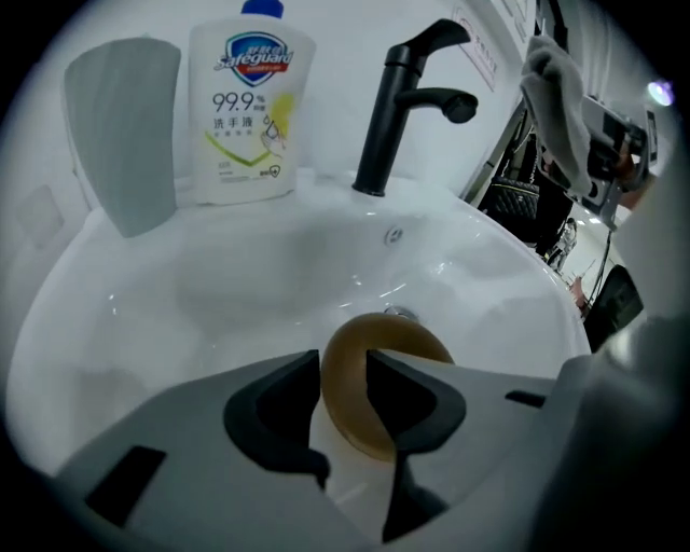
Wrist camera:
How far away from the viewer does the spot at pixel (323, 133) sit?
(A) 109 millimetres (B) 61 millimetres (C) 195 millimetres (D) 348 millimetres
(C) 195 millimetres
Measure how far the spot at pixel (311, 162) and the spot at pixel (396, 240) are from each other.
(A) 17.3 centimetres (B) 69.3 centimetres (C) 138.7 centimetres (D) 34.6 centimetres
(A) 17.3 centimetres
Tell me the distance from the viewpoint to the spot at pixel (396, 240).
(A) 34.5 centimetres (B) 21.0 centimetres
(B) 21.0 centimetres
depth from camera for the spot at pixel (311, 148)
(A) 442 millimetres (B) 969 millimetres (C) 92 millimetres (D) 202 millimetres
(D) 202 millimetres
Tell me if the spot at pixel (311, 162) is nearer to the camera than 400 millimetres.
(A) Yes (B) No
(A) Yes
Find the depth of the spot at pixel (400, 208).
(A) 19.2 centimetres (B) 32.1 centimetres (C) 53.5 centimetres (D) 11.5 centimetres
(A) 19.2 centimetres
